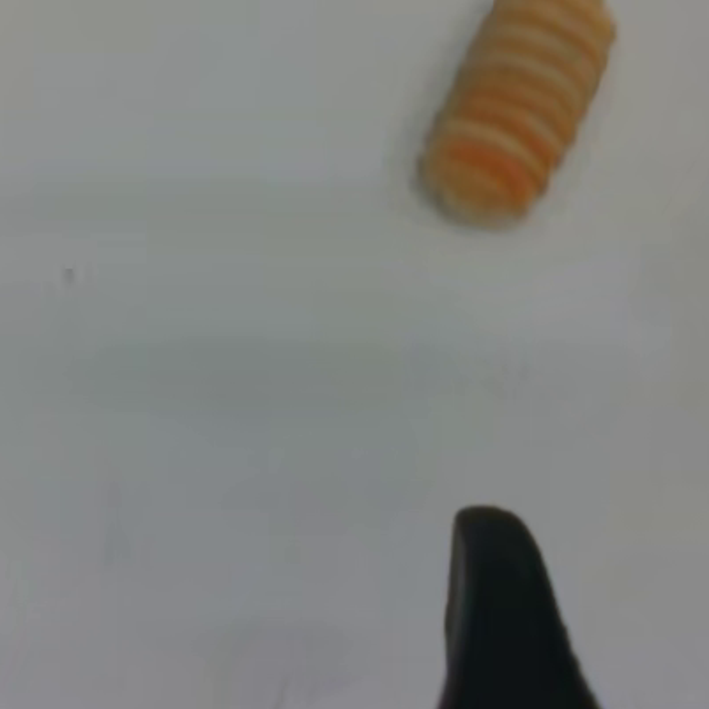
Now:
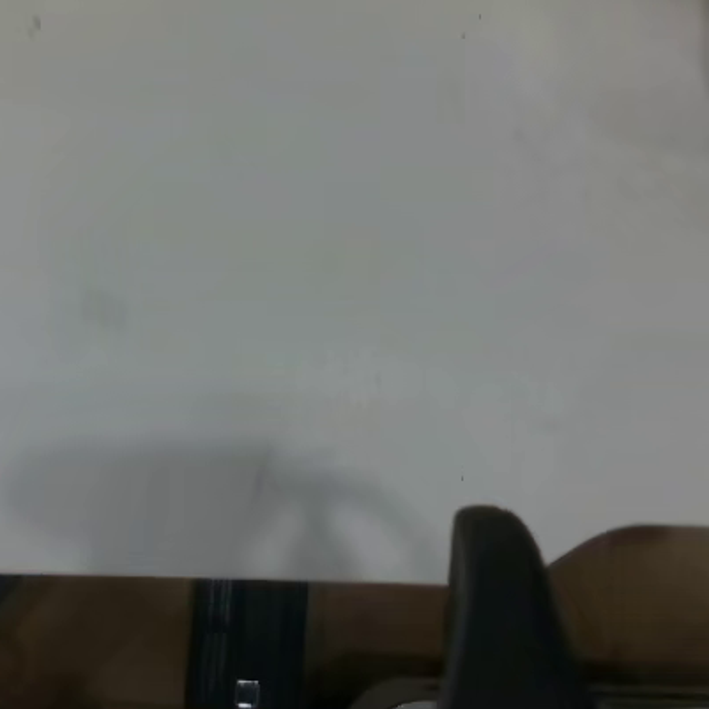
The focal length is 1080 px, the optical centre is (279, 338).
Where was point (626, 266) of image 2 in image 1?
[603, 496]
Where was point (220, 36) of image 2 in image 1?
[223, 317]
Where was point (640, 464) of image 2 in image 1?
[645, 686]
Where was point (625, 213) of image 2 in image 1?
[594, 449]
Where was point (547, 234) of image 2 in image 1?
[526, 471]
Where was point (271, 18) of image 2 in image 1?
[266, 301]
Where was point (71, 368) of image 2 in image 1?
[92, 614]
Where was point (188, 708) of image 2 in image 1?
out of view
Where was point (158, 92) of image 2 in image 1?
[171, 365]
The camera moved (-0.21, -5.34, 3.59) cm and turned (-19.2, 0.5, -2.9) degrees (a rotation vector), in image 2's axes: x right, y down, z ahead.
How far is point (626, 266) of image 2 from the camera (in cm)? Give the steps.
Match in image 1: (603, 496)
Lens distortion: small
With the camera's turn undone = (603, 496) rotated by (19.2, -0.5, 2.9) degrees = (595, 147)
Shift in y = 147 - 266 = -119 px
Pixels from centre = 147 - 338 = -191 px
Depth = (focal length * move down - pixels from centre * move ahead) / shift = (1080 * (-5.34) - (-191) * 3.59) / (-119) = (-5767.2 - (-685.69)) / (-119) = -5081.51 / (-119) = 42.7 cm
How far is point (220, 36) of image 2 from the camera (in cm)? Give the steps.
Match in image 1: (223, 317)
Lens distortion: small
With the camera's turn undone = (223, 317) rotated by (19.2, -0.5, 2.9) degrees = (220, -65)
Shift in y = -65 - 36 = -101 px
Pixels from centre = -65 - 338 = -403 px
Depth = (focal length * move down - pixels from centre * move ahead) / shift = (1080 * (-5.34) - (-403) * 3.59) / (-101) = (-5767.2 - (-1446.77)) / (-101) = -4320.43 / (-101) = 42.8 cm
